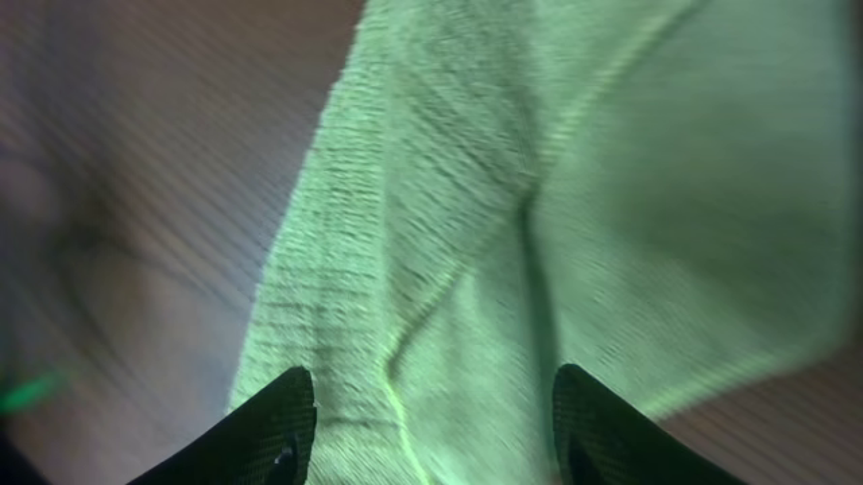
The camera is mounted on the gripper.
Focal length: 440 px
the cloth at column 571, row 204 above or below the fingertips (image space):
above
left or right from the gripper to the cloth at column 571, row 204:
right
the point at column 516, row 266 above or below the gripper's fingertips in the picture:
above
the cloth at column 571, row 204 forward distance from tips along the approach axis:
0.064 metres
